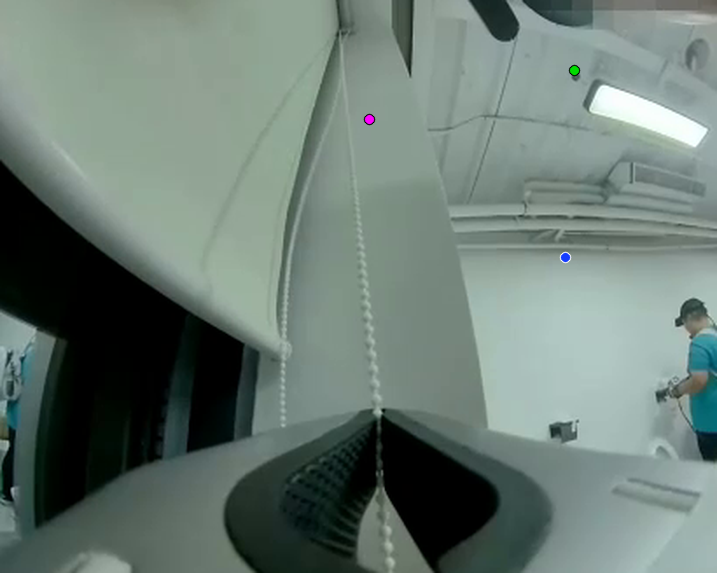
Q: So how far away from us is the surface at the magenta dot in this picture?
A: Approximately 45.6 centimetres.
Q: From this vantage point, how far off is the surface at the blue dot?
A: Approximately 203.2 centimetres.
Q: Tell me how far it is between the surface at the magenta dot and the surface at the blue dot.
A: Approximately 247.9 centimetres.
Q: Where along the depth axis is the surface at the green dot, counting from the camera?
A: Approximately 99.7 centimetres.
